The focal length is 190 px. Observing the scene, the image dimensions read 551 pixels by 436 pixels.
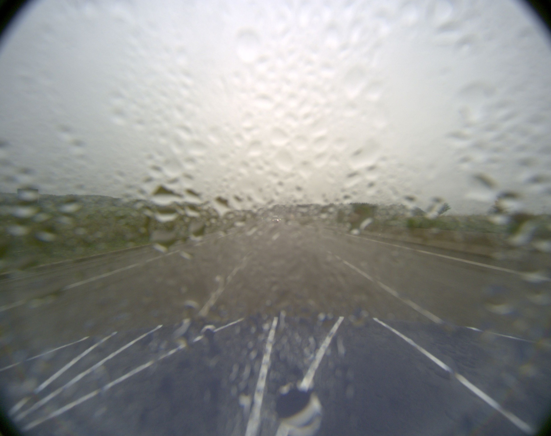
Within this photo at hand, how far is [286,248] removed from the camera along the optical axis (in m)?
10.5

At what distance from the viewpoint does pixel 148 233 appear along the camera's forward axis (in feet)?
56.4

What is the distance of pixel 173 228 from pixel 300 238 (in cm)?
1476

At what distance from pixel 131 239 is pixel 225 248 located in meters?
9.36

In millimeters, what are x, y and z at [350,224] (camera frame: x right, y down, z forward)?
(7525, 446, 19737)

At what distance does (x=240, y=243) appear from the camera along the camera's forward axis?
521 inches

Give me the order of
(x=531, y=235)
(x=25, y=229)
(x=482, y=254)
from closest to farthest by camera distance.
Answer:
(x=531, y=235)
(x=482, y=254)
(x=25, y=229)

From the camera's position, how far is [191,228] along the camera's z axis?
2607 centimetres

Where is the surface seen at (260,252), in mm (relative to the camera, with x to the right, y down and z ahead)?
(-795, 1583, 9577)

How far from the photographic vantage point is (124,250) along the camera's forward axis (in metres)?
11.1

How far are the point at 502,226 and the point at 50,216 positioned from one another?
75.1 ft

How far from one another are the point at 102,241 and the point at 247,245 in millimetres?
9665

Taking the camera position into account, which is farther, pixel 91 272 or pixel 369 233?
pixel 369 233

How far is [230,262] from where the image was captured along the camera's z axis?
7581mm

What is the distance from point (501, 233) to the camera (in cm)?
671

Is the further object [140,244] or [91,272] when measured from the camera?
[140,244]

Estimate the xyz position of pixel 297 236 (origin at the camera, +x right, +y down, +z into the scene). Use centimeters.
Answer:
(179, 142, 1656)

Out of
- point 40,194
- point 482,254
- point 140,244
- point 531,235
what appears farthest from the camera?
point 40,194

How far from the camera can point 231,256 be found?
882cm

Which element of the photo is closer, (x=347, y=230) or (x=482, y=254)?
(x=482, y=254)

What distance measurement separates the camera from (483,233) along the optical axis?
7107 millimetres

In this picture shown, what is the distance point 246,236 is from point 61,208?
13373 mm

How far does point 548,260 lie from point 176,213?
30873mm
